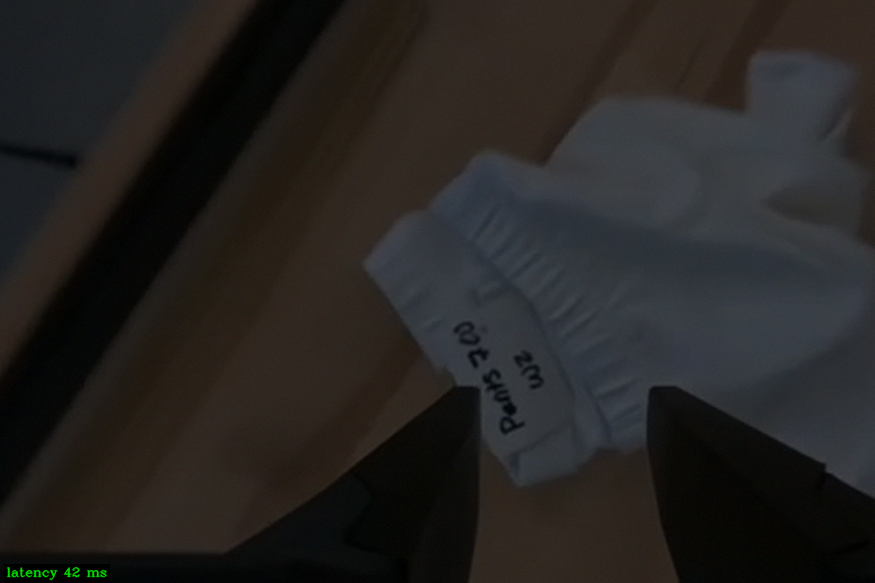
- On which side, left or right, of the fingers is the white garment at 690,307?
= right
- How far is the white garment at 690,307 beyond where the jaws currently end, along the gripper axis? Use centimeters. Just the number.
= 12.0
